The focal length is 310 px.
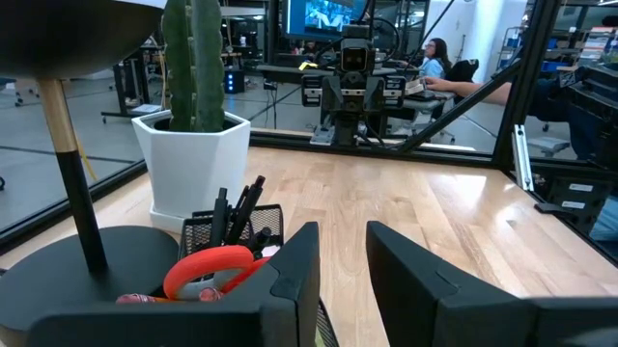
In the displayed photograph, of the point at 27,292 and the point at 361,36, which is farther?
the point at 361,36

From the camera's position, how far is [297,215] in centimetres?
46.8

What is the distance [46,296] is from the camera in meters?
0.260

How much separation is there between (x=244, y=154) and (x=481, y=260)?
13.02 inches

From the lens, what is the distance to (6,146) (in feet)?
10.101

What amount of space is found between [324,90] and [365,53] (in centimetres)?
9.4

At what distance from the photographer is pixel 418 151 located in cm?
74.5

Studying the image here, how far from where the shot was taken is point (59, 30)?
0.177m

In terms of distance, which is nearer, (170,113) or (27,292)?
(27,292)

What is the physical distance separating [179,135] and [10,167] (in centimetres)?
334.6

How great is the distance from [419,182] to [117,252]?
0.508 metres

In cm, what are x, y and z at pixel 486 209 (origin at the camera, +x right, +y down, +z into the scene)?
(29.1, 5.5, 51.8)

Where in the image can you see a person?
[435, 58]

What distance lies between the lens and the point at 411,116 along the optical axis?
1.134 m

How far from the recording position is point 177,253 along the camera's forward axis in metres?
0.325

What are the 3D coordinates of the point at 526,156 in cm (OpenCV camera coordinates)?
(44.4, -4.2, 64.0)

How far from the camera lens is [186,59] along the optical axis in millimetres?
358

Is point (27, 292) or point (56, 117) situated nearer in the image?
point (56, 117)
